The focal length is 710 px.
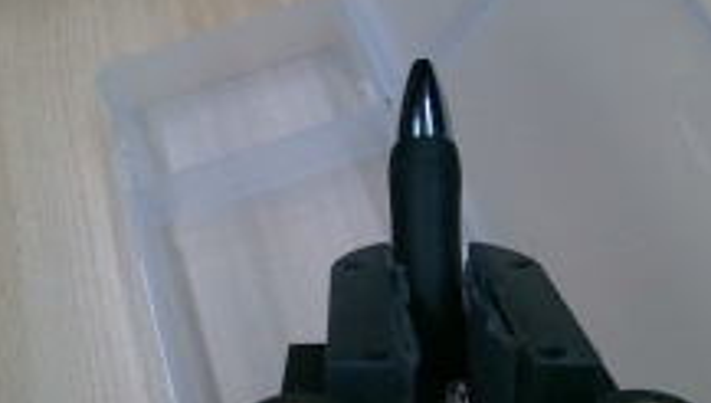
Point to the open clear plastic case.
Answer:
[591,139]

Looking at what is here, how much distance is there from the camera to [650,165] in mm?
192

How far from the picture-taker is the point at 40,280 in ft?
0.628

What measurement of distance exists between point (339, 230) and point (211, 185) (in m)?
0.039

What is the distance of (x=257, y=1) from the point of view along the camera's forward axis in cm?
23.3

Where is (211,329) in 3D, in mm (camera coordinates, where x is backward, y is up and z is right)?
(-180, -33, -37)

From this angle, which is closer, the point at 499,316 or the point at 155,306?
the point at 499,316

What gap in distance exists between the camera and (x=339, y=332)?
0.080 meters

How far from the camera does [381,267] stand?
3.79 inches

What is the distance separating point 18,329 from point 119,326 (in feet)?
0.089

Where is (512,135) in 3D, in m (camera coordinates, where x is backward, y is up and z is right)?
(-0.200, 0.018, 0.044)

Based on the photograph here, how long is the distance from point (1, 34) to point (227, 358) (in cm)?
13.7

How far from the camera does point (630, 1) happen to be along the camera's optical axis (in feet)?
0.718

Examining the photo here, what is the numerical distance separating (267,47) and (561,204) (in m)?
0.100

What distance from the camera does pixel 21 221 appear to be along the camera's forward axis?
0.201 meters

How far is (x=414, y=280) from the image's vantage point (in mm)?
95

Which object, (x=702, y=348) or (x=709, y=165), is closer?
(x=702, y=348)
